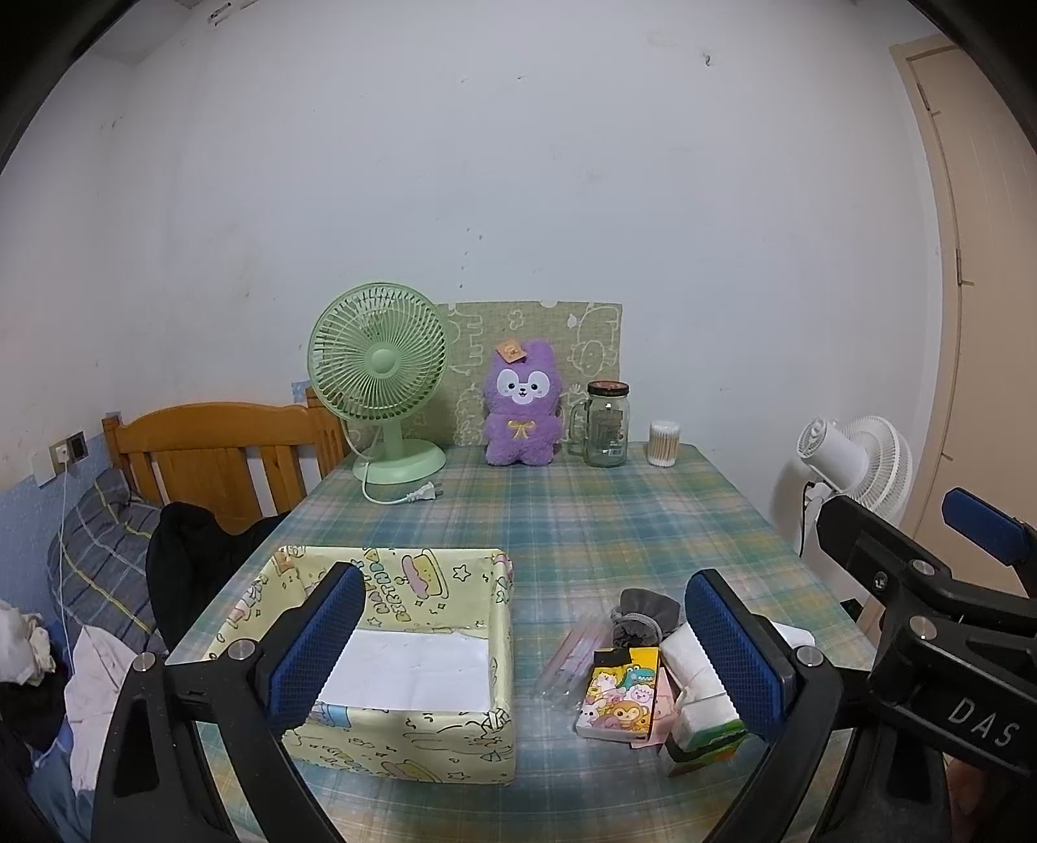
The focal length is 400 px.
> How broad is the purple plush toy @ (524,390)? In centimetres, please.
12.8 cm.
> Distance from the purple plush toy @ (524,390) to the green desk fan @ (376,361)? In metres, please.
0.262 m.
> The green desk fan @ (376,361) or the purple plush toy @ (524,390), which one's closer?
The green desk fan.
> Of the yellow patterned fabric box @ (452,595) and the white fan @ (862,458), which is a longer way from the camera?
The white fan.
